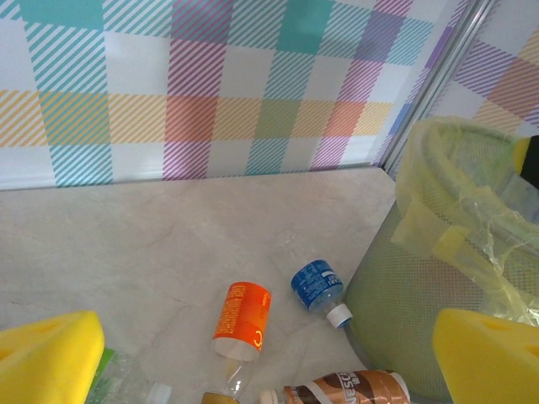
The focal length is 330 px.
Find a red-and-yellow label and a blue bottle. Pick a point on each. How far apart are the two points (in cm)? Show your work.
Red-and-yellow label: at (246, 309), depth ≈ 39.4 cm
Blue bottle: at (317, 285), depth ≈ 45.2 cm
Offset in the image plane ≈ 9.4 cm
Depth offset = 45.2 − 39.4 = 5.8 cm
Straight-line distance = √(offset in the image plane² + depth offset²) = √(9.4² + 5.8²) = 11.0 cm
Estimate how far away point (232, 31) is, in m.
0.51
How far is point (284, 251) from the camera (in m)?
0.56
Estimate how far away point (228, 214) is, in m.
0.60
